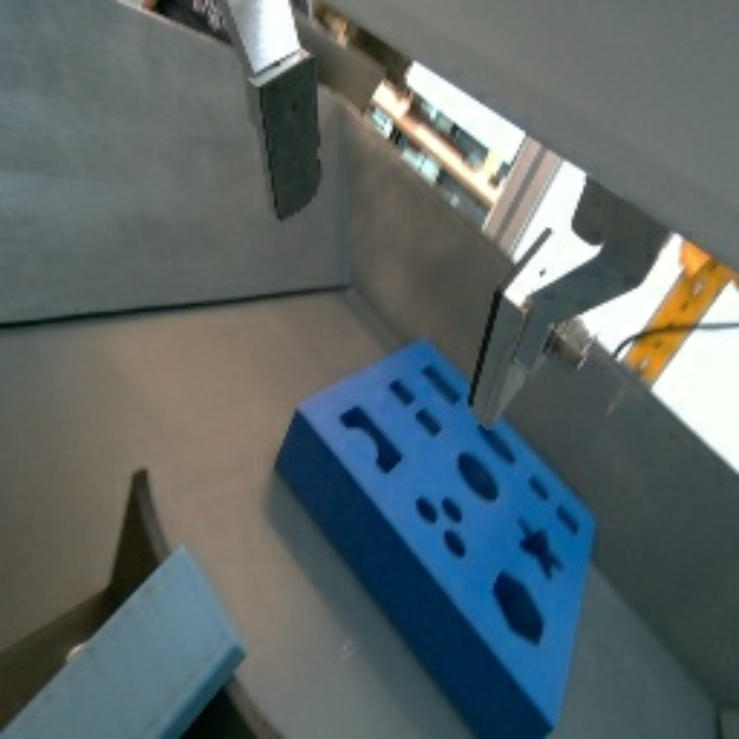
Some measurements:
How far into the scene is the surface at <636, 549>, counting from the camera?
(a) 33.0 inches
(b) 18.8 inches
(b)
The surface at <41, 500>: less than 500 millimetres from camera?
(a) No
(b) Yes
(b)
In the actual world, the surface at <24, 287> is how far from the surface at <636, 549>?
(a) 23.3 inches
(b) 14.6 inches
(a)
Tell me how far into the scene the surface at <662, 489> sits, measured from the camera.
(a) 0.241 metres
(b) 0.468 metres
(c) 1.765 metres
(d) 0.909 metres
(b)
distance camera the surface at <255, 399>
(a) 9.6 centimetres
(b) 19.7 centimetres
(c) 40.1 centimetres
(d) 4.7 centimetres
(c)
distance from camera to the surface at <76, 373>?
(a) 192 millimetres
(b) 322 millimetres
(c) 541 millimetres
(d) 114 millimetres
(b)
